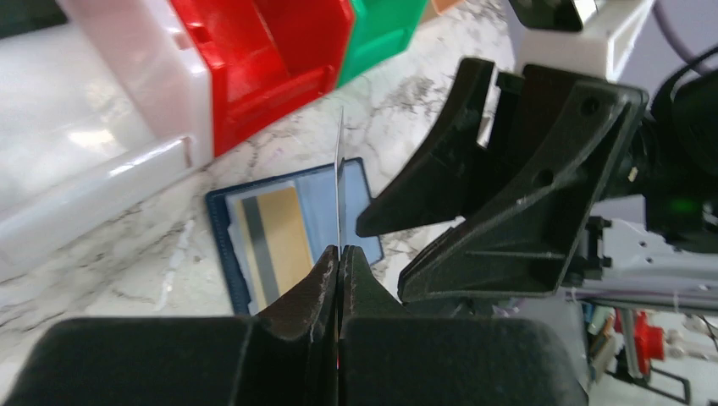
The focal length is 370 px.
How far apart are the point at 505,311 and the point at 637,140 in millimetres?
423

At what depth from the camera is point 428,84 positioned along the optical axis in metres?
0.452

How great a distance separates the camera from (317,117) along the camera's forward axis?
1.061ft

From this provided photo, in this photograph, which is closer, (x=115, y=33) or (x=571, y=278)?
(x=115, y=33)

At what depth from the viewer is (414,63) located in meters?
0.434

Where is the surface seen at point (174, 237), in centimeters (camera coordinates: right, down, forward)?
(-12.0, 1.9, 23.3)

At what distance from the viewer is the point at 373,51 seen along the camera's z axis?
31.5cm

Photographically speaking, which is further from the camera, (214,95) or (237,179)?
(237,179)

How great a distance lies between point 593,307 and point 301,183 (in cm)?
88.4

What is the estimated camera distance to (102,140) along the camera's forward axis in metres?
0.206

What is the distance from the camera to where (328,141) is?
33.1cm

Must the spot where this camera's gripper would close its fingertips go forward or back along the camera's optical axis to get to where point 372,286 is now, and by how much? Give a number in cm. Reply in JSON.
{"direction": "back", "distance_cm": 5.1}

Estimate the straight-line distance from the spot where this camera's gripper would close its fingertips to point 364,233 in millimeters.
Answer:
64

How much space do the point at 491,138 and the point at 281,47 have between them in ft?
0.596

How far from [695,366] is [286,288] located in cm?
307.6

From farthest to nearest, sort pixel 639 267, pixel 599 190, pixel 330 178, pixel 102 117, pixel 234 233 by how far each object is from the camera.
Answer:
pixel 639 267
pixel 330 178
pixel 234 233
pixel 102 117
pixel 599 190

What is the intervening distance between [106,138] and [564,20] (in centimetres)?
25.1

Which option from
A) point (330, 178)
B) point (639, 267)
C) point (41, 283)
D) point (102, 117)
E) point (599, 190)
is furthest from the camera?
point (639, 267)

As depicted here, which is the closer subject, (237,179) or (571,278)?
(237,179)

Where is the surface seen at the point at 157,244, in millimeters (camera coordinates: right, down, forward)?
(-127, 23, 226)

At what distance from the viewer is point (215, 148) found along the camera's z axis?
21.7 cm

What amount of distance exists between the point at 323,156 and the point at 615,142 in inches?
8.93

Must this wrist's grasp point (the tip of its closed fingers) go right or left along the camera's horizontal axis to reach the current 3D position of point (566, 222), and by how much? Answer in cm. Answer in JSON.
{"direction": "right", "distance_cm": 10.1}

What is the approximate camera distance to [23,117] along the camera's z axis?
18.3 cm

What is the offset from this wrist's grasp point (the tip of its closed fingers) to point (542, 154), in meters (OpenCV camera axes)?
(0.084, -0.041, 0.007)

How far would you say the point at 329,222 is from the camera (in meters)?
0.318

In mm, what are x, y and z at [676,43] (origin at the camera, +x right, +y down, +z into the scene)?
(466, -244, 540)
